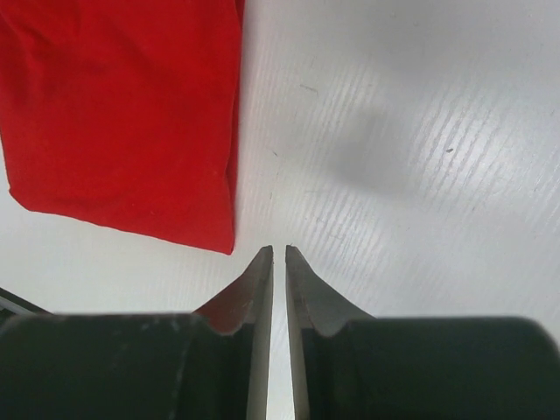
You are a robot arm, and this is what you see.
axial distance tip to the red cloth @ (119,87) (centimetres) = 11
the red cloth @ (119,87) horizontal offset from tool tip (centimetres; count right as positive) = -10
